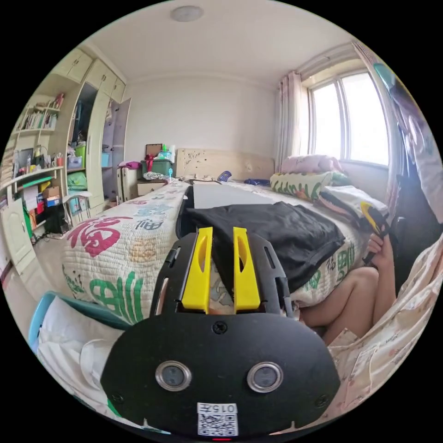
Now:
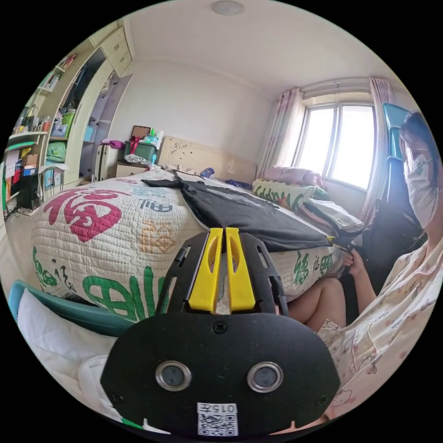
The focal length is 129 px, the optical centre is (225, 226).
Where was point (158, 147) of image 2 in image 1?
[172, 161]
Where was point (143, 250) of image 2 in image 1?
[132, 260]
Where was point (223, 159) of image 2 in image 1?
[238, 160]
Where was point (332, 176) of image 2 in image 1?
[351, 157]
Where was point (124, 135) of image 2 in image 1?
[139, 155]
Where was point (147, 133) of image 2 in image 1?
[160, 149]
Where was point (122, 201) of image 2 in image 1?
[122, 225]
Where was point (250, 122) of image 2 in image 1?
[257, 118]
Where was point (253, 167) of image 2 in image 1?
[270, 162]
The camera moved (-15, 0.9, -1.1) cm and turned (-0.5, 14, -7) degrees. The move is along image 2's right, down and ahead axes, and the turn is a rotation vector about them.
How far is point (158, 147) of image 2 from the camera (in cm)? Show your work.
Match in image 1: (172, 161)
Lens distortion: too large to triangulate
Depth ≈ 210.5 cm
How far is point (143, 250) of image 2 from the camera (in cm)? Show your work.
Match in image 1: (132, 260)
Lens distortion: too large to triangulate
Depth ≈ 22.8 cm
